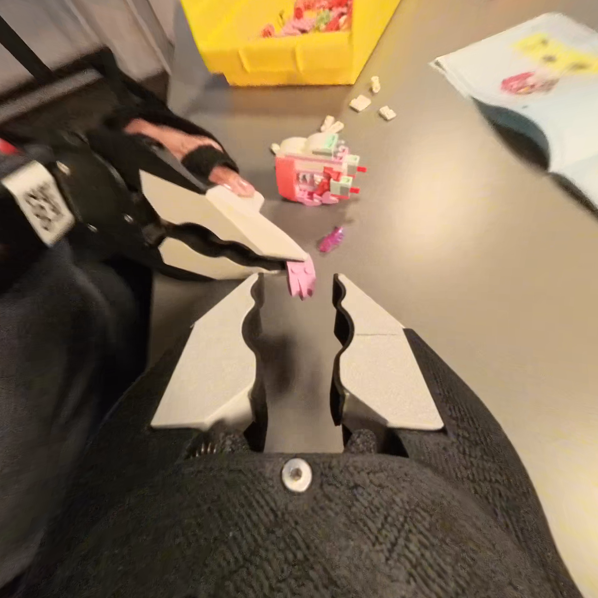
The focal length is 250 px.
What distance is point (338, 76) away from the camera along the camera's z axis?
0.289 m

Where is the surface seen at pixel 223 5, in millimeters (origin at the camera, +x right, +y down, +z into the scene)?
(-97, -376, 325)

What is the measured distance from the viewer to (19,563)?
0.205 metres

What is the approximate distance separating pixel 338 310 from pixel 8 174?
18.5cm

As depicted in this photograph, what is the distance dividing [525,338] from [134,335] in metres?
0.357

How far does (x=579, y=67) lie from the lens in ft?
0.722

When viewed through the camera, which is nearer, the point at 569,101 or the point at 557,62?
the point at 569,101

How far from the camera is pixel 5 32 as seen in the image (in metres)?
1.090

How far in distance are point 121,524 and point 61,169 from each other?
194mm

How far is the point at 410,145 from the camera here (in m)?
0.240

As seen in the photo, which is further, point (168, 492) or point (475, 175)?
point (475, 175)

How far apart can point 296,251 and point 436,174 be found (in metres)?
0.161

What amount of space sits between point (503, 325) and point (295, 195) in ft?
0.615

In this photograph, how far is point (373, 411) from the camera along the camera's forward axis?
0.065 m

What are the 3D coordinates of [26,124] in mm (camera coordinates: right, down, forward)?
(-2450, -1566, 2283)

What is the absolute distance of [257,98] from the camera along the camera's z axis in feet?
1.104

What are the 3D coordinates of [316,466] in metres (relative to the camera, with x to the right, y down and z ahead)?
(0.003, 0.034, 0.051)

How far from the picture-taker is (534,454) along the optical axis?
0.434 ft

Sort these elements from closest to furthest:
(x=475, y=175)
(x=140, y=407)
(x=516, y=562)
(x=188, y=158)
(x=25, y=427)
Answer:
(x=516, y=562) < (x=140, y=407) < (x=188, y=158) < (x=25, y=427) < (x=475, y=175)

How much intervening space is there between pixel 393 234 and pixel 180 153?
0.165 metres

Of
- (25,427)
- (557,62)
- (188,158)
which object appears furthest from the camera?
(557,62)

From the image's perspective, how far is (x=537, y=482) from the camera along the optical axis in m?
0.128

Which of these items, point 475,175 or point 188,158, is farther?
point 475,175
